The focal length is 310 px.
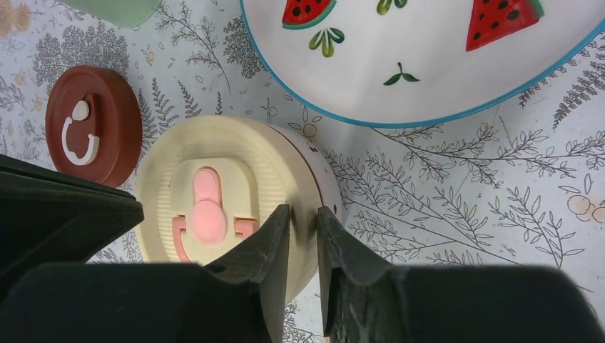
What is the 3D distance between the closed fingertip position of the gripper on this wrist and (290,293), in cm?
3.9

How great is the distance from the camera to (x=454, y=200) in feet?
0.57

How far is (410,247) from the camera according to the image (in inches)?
7.28

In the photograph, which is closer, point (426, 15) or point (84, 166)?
point (426, 15)

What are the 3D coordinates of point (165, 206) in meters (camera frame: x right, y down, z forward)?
(-0.081, 0.018, 0.179)

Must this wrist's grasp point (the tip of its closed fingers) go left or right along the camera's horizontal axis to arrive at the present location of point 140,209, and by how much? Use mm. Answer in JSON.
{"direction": "left", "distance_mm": 84}

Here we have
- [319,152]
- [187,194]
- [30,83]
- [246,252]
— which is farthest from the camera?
[30,83]

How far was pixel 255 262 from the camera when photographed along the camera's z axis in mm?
79

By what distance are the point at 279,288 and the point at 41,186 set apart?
0.308ft

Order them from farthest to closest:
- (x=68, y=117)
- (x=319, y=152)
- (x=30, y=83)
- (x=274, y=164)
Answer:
(x=30, y=83), (x=68, y=117), (x=319, y=152), (x=274, y=164)

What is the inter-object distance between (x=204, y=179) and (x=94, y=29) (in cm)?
24.1

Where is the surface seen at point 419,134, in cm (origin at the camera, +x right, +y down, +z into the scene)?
(6.6, -2.3, 17.8)

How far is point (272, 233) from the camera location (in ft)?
0.34

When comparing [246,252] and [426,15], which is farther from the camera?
[426,15]

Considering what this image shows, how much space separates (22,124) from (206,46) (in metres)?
0.28

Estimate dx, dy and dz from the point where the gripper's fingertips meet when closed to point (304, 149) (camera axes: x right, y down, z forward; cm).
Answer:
(0.1, -3.2, 2.0)

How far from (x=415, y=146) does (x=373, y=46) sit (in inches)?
2.47

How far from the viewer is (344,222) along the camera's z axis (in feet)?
0.66

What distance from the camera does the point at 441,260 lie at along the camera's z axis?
0.584 feet

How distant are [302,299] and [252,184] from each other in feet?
0.35

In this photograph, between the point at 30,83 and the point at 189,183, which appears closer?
the point at 189,183

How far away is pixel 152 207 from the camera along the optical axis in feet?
0.60

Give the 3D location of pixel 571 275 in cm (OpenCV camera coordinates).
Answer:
(13.4, 5.0, 15.3)

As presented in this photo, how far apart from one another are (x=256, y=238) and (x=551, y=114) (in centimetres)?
15.7

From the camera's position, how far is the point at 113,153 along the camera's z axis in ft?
0.86

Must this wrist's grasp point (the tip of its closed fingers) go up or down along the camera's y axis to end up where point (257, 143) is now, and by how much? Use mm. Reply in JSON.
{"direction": "up", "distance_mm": 33}

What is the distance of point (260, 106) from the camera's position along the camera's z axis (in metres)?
0.22
